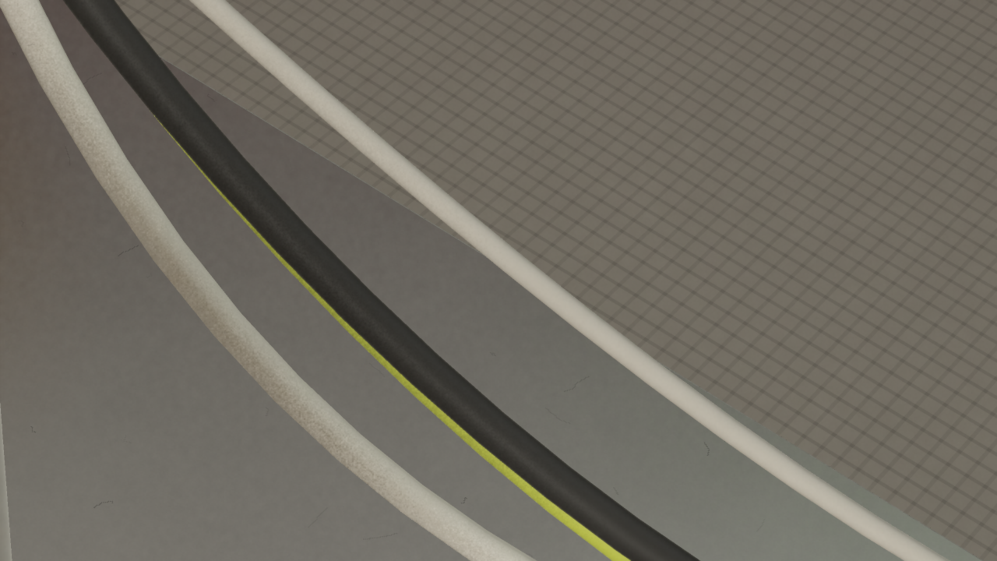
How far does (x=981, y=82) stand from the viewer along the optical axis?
2.241 meters

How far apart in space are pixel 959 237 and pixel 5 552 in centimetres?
147.1

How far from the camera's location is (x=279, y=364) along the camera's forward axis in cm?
62.6

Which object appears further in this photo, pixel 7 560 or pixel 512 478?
pixel 7 560

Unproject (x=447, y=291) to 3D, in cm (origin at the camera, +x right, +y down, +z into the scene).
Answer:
(-1.7, 0.4, 97.9)

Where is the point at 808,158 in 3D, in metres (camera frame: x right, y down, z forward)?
(0.229, -0.090, 2.169)

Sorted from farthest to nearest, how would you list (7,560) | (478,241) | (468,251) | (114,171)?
(468,251)
(7,560)
(114,171)
(478,241)

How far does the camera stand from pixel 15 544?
35.22 inches

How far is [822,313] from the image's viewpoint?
206.4cm

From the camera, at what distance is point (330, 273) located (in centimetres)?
59.4

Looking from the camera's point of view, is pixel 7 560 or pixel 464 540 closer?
pixel 464 540

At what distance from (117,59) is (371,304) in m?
0.072

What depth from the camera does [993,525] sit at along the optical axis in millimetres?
1946

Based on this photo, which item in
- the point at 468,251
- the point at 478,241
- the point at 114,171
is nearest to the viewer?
the point at 478,241

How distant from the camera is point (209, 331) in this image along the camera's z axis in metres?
0.959

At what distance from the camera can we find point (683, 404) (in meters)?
0.569

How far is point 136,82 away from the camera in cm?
58.0

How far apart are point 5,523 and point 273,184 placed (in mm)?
302

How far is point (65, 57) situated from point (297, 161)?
1.383ft

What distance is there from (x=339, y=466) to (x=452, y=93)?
127.8 cm

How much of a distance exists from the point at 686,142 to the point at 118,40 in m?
1.611

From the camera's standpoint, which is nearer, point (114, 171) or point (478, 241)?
point (478, 241)

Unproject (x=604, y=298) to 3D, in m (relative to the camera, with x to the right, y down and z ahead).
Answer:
(0.075, 0.012, 2.059)
